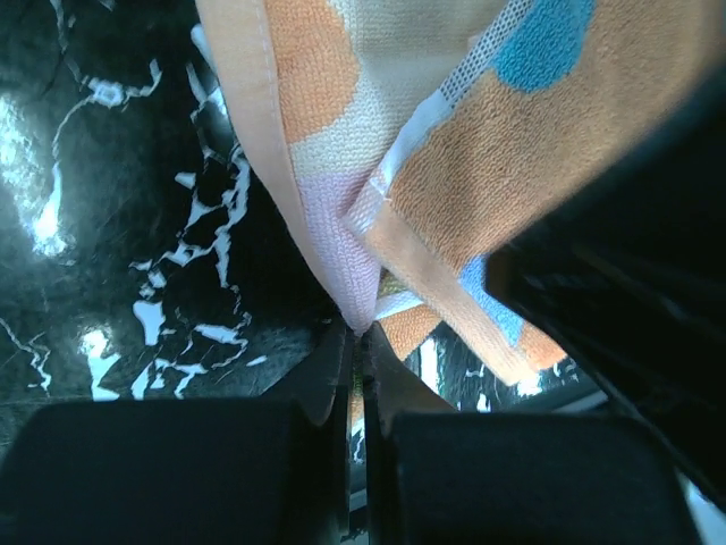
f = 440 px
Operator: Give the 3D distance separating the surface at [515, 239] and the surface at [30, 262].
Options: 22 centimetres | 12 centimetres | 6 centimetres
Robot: 12 centimetres
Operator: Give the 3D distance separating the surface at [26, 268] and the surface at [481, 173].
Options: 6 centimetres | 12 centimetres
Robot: 12 centimetres
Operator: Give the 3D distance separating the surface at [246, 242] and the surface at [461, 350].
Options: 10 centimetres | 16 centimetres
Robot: 10 centimetres
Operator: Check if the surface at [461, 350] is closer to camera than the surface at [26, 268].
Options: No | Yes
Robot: No
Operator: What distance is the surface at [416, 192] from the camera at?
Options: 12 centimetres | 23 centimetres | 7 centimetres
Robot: 12 centimetres
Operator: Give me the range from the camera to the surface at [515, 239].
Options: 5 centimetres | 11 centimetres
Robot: 11 centimetres
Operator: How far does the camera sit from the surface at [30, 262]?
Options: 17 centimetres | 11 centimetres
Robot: 11 centimetres
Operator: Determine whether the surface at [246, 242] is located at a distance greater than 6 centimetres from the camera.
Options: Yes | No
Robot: Yes
